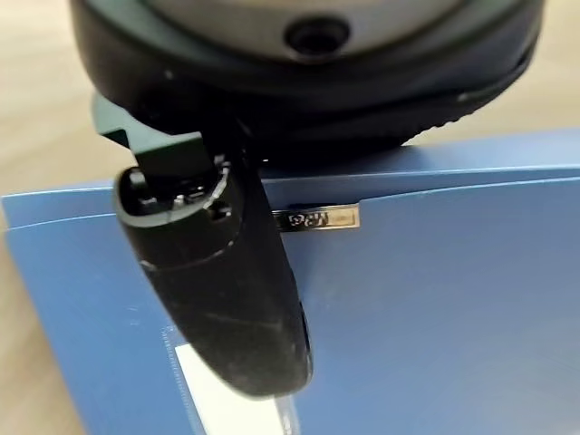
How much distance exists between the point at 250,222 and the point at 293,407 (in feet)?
0.383

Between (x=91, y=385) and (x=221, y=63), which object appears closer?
(x=221, y=63)

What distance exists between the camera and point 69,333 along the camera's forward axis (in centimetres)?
12.5

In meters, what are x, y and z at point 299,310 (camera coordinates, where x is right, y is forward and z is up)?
(0.003, 0.086, -0.026)

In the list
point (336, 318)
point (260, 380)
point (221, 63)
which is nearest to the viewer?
point (221, 63)

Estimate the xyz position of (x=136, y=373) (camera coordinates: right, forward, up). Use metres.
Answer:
(-0.075, 0.134, -0.072)

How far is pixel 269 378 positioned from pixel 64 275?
95mm

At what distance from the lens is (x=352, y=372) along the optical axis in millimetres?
122

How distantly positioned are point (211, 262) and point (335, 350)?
81mm

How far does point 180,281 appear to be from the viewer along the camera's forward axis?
66 mm

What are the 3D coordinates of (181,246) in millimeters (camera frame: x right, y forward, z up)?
(-24, 60, -5)

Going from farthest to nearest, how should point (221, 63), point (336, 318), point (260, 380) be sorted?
point (336, 318) > point (260, 380) > point (221, 63)

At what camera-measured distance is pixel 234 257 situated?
6.4cm

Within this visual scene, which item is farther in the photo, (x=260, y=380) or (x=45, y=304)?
(x=45, y=304)

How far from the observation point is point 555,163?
0.091m

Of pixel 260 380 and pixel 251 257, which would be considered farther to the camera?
pixel 260 380

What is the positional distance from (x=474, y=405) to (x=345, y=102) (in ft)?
0.491

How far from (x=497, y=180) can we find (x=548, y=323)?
2.64 inches

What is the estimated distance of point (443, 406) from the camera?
12.8cm

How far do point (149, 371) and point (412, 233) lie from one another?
0.136 meters

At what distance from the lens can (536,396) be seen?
0.397 ft

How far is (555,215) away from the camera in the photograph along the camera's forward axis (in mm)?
95

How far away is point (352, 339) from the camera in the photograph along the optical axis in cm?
11.6
